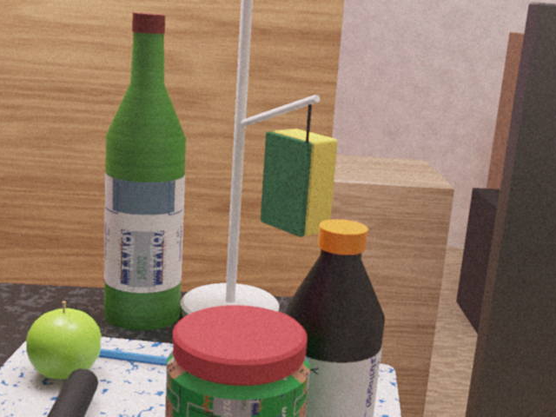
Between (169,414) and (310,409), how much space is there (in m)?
0.097

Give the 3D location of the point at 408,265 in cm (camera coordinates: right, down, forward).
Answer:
(32.4, 14.1, 183.7)

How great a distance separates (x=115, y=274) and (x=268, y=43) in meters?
0.376

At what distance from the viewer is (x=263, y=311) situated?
0.440 meters

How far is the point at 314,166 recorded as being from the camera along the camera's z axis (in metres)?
0.680

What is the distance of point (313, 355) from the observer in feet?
1.485

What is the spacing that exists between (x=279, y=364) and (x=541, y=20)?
115.4 centimetres

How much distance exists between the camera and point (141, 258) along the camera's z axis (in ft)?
2.355

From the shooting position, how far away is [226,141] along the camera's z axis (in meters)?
0.976

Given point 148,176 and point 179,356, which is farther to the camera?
point 148,176

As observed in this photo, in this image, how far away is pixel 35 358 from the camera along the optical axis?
0.613 metres

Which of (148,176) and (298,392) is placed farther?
(148,176)

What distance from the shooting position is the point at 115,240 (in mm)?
720

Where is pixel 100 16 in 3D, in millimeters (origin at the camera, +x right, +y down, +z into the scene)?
(-219, -236, 929)

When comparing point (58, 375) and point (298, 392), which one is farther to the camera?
point (58, 375)

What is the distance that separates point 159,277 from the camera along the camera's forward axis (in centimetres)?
72.9

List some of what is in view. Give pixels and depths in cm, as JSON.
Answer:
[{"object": "sponge", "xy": [297, 181], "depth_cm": 68.4}, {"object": "bottle", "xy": [144, 192], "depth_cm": 70.0}, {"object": "jar", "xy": [237, 364], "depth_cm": 37.9}]

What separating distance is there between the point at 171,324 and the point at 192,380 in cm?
37.2
